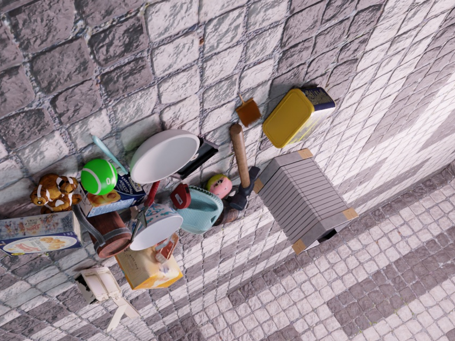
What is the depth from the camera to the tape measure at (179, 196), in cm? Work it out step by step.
Opposite edges: (180, 183), (180, 209)
Actual size parallel to the image plane ≈ 6.3 cm
Apparent size = 209 - 183 = 26 px
Focal length ≈ 490 px
Depth = focal length * actual size / apparent size = 490 * 6.3 / 26 = 118.7 cm
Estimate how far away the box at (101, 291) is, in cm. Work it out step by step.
Opposite edges: (82, 269), (118, 324)
Actual size parallel to the image plane ≈ 17.8 cm
Apparent size = sqrt((118 - 82)^2 + (324 - 269)^2) = 66 px
Depth = focal length * actual size / apparent size = 490 * 17.8 / 66 = 132.2 cm
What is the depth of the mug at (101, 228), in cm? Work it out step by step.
Opposite edges: (77, 204), (107, 257)
Actual size parallel to the image plane ≈ 12.4 cm
Apparent size = sqrt((107 - 77)^2 + (257 - 204)^2) = 61 px
Depth = focal length * actual size / apparent size = 490 * 12.4 / 61 = 99.6 cm
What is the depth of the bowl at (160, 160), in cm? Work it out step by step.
Opposite edges: (129, 171), (198, 137)
Actual size parallel to the image plane ≈ 14.8 cm
Apparent size = sqrt((198 - 129)^2 + (171 - 137)^2) = 77 px
Depth = focal length * actual size / apparent size = 490 * 14.8 / 77 = 94.2 cm
